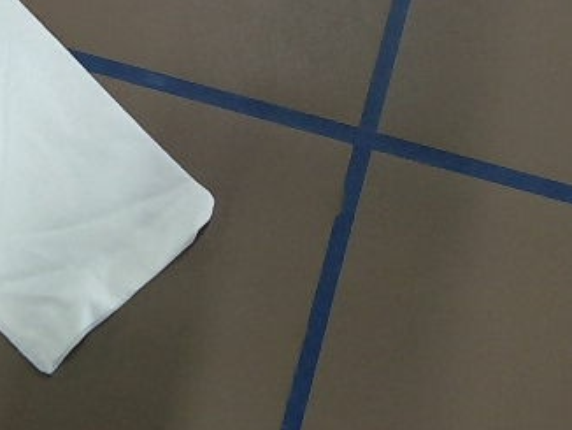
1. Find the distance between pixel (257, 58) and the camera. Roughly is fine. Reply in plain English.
In this image, the depth of pixel (257, 58) is roughly 45 centimetres.
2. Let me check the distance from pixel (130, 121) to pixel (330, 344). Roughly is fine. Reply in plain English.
The distance separating pixel (130, 121) and pixel (330, 344) is roughly 16 centimetres.
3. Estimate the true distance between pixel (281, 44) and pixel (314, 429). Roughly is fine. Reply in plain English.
The direct distance between pixel (281, 44) and pixel (314, 429) works out to 21 centimetres.
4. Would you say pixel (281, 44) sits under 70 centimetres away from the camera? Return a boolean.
True
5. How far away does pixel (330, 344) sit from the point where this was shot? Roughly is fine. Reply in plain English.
From the lens, pixel (330, 344) is about 43 centimetres away.
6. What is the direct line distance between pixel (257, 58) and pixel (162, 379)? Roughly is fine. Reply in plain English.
The 3D distance between pixel (257, 58) and pixel (162, 379) comes to 18 centimetres.
